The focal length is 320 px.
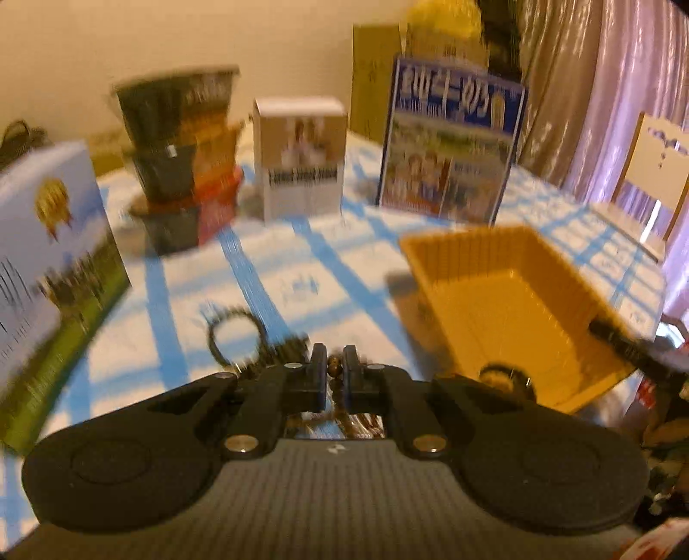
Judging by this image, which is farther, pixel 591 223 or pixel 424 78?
pixel 591 223

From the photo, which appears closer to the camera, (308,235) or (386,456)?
(386,456)

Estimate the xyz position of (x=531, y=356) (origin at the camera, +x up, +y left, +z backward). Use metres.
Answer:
(-0.094, -0.221, -0.304)

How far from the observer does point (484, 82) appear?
0.401m

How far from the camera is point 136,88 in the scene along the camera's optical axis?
0.889 feet

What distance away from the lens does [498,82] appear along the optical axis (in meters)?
0.394

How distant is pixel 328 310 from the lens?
36.6cm

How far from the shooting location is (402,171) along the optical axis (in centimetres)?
52.9

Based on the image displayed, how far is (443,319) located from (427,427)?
0.236 m

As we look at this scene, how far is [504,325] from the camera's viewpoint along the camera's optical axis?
1.125 feet

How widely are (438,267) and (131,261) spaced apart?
0.435 metres

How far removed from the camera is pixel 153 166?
341 mm

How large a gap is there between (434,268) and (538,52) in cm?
186.2

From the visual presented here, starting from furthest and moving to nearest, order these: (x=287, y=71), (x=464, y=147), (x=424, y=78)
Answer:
(x=287, y=71)
(x=464, y=147)
(x=424, y=78)

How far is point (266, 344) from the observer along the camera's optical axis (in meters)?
0.296

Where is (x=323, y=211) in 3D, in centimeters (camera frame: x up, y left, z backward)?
(10.3, 2.1, -53.0)

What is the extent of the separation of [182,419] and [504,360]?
0.333 metres
